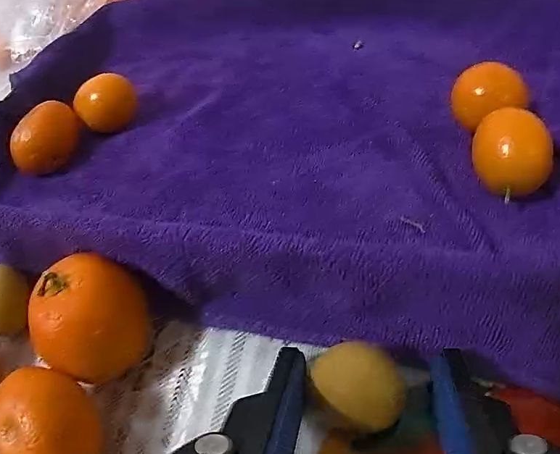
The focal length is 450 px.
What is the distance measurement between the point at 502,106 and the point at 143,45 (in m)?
0.240

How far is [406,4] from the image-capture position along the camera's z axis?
0.759 feet

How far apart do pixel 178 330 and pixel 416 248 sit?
8.5cm

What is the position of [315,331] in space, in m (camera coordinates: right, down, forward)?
(0.010, 0.030, 0.126)

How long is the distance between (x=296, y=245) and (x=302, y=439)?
5.4 cm

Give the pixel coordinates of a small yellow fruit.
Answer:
(357, 386)

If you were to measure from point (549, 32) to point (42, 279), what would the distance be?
0.260 meters

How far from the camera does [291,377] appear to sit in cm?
9.8

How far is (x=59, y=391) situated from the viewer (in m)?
0.110

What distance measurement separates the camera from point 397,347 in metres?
0.118

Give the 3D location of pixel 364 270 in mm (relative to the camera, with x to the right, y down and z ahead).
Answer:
(20, 10, 106)

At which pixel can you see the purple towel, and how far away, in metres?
[332, 190], 0.167 metres

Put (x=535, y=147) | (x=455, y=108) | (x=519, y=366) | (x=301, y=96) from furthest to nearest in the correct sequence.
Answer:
(x=301, y=96) > (x=455, y=108) > (x=535, y=147) > (x=519, y=366)

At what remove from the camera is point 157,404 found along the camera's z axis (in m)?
0.130

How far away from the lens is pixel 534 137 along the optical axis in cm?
13.1

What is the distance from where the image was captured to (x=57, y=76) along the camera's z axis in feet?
0.846

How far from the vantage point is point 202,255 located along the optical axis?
12.1 centimetres

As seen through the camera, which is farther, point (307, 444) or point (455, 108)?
point (455, 108)

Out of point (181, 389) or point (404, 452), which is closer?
point (404, 452)
